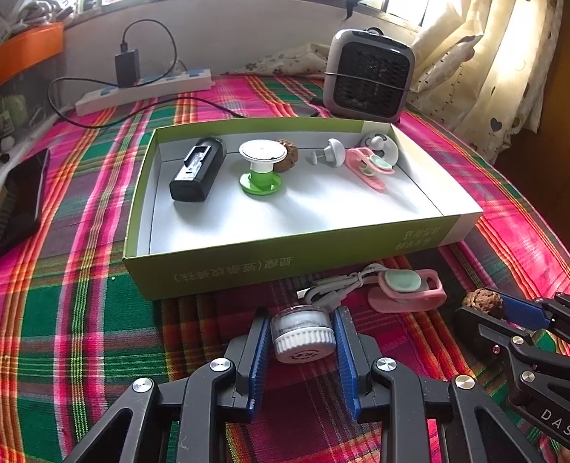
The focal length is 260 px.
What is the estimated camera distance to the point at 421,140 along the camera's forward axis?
1.122ft

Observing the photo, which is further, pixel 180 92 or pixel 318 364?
pixel 180 92

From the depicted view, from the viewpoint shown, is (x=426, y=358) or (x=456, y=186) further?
(x=456, y=186)

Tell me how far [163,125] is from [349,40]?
0.254 m

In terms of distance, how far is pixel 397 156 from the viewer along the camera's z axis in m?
0.245

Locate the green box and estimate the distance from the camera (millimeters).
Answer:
(225,269), 123 millimeters

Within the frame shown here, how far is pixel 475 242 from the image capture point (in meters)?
0.192

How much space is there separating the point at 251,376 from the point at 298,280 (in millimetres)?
80

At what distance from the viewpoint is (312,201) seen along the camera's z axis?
0.196 m

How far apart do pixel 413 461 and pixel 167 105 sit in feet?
1.402

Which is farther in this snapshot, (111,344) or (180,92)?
(180,92)

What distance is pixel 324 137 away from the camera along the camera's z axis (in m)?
0.248

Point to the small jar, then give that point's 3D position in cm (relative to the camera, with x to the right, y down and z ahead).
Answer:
(302, 337), at (0.7, 4.2, 9.7)

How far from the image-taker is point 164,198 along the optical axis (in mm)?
182

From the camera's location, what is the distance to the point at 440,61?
43.6cm

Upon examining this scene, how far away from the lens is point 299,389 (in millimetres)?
105

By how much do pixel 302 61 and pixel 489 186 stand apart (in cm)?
43.3

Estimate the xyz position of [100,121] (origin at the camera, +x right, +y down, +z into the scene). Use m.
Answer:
(-0.281, -0.171, 0.300)

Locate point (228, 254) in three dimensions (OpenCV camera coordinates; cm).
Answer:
(-2.5, 1.0, 11.6)
